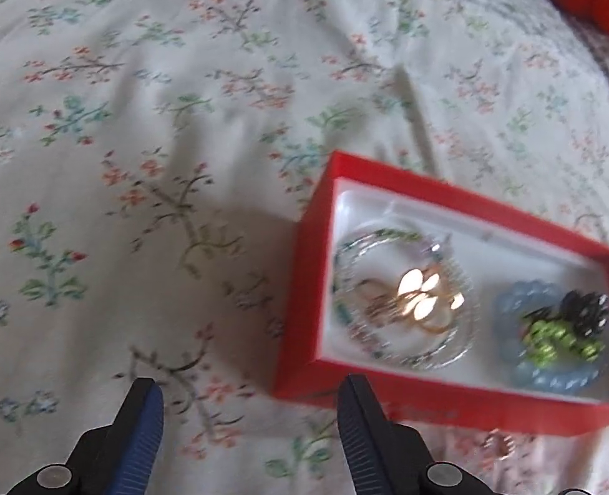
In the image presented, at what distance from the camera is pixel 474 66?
37.9cm

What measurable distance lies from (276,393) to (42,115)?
0.189 m

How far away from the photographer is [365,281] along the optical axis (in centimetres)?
18.8

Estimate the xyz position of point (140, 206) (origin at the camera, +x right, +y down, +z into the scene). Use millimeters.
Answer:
(-77, -20, 207)

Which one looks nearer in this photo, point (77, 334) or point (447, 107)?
point (77, 334)

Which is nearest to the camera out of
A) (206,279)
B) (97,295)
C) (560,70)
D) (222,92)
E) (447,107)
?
(97,295)

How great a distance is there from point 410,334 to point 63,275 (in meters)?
0.148

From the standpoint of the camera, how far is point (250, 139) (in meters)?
0.250

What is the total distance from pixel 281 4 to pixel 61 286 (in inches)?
11.28

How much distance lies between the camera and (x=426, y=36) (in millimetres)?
367

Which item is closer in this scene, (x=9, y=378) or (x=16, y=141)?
(x=9, y=378)

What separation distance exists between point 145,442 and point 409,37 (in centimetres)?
37.6

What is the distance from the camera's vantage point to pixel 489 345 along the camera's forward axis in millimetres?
187

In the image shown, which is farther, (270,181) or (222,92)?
(222,92)

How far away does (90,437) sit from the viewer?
83 mm

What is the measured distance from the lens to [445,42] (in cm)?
37.2

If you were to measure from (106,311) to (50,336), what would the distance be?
0.085ft

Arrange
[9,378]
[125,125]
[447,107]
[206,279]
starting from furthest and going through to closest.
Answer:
[447,107] → [125,125] → [206,279] → [9,378]

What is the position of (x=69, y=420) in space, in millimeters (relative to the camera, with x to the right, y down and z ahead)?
(-88, 66, 148)

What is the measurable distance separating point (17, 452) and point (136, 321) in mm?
73

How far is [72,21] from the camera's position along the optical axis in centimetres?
27.4

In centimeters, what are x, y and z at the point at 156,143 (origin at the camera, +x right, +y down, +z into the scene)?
(-7.7, -5.5, 22.8)

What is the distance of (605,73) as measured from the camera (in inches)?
21.91
